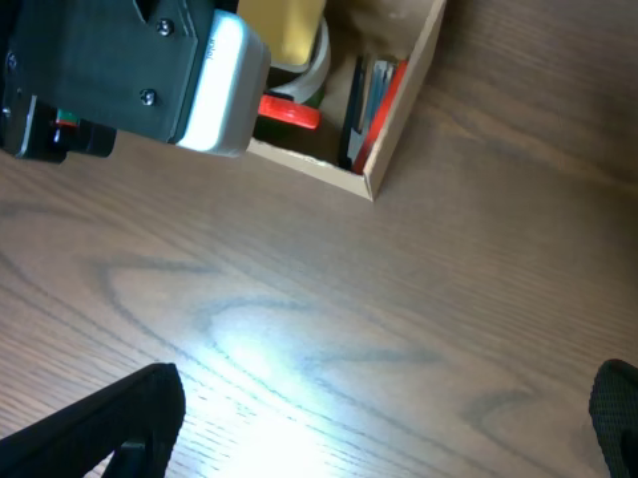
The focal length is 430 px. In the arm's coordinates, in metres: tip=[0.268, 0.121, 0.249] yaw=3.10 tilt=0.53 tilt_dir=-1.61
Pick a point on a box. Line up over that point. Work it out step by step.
Box: at (392, 27)
Going straight down, the gripper lands at: (385, 313)
Offset right in the picture ~ 0.005 m
Offset up in the picture ~ 0.225 m
Picture right, in the arm's axes = (cos(yaw), sin(yaw)) = (cos(3.10), sin(3.10)) = (-0.999, 0.042)
Picture up, in the arm's axes = (-sin(yaw), cos(yaw)) = (-0.042, -0.999)
Move = offset right * picture right + offset up * picture up = 0.005 * (-0.999, 0.042) + 0.225 * (-0.042, -0.999) = (-0.014, -0.225) m
New position = tip + move = (0.268, 0.121) + (-0.014, -0.225) = (0.254, -0.104) m
Distance to move = sqrt((-0.014)**2 + (-0.225)**2) = 0.225 m
Lined up before moving (within 0.02 m)? 0.225 >= 0.02, so no
